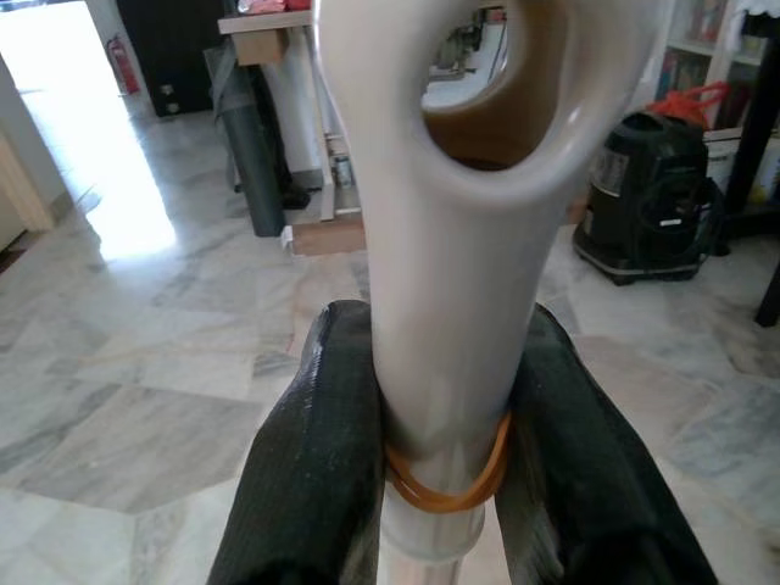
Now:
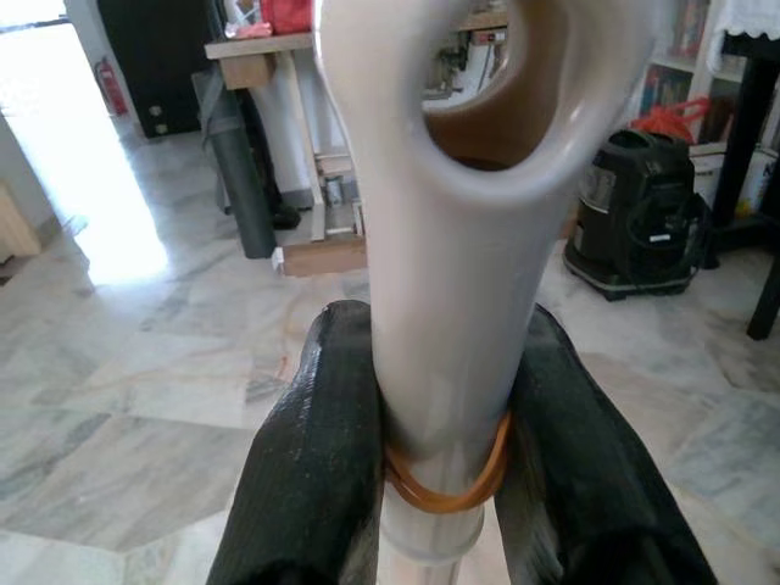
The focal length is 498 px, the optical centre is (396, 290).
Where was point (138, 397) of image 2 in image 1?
[148, 369]
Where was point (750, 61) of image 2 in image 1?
[770, 44]
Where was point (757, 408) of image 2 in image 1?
[761, 394]
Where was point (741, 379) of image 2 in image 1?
[747, 365]
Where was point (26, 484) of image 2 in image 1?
[40, 449]
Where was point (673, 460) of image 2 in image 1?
[674, 442]
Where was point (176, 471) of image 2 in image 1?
[184, 440]
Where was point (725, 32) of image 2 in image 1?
[746, 12]
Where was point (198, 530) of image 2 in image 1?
[206, 497]
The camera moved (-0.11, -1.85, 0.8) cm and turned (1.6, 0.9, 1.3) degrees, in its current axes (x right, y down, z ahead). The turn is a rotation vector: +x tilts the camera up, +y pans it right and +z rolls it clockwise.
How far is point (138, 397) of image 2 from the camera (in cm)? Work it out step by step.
In image 1: (148, 369)
Lens distortion: small
Without the rotation = (148, 369) rotated by (-1.6, -0.9, -1.3) degrees = (139, 390)
Parallax in y = 390 - 397 = -7 px, too small to triangulate
Estimated depth: about 122.8 cm
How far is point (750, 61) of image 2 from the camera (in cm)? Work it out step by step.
In image 1: (770, 44)
Lens distortion: small
Without the rotation = (770, 44) rotated by (-1.6, -0.9, -1.3) degrees = (748, 56)
Parallax in y = 56 - 61 = -5 px, too small to triangulate
Estimated depth: about 122.2 cm
